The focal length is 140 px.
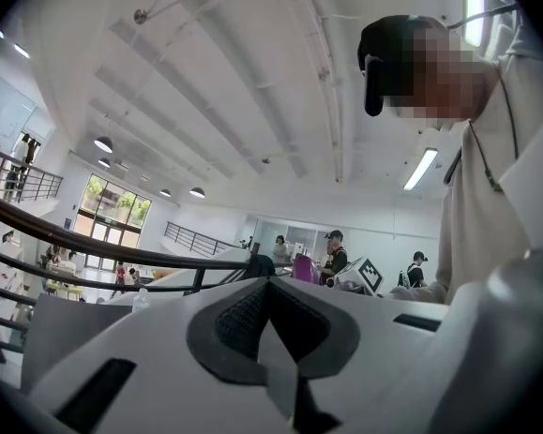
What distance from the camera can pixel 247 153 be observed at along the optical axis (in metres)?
3.859

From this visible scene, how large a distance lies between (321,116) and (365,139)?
36.89 inches

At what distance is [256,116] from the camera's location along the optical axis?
2519mm

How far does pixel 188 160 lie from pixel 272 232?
4.284 m

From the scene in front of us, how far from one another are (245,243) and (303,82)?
4928 mm

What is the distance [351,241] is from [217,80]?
4.566 meters

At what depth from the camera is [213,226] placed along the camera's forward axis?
5430mm

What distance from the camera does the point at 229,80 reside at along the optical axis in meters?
1.770

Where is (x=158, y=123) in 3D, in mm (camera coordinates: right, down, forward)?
(-3045, -2475, 2702)

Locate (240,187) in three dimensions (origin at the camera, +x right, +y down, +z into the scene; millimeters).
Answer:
(-1184, -1109, 5255)

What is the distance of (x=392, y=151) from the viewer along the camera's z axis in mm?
2121

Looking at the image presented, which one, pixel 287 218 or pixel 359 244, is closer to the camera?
pixel 359 244

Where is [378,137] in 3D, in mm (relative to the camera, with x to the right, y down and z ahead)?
(1955, -1421, 1992)

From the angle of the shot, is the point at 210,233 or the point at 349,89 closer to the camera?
the point at 349,89

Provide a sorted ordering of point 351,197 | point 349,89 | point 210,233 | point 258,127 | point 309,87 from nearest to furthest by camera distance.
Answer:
point 349,89 → point 309,87 → point 258,127 → point 351,197 → point 210,233

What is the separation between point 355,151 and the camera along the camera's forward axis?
244.5cm

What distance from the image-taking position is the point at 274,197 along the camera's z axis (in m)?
4.589

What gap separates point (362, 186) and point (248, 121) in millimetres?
3278

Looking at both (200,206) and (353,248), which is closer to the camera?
(353,248)

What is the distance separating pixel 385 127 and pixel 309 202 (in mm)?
2662

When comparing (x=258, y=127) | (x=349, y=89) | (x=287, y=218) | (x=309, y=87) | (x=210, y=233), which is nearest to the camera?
(x=349, y=89)

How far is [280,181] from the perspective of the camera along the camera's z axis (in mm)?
4575

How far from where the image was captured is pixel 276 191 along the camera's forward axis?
15.068 ft
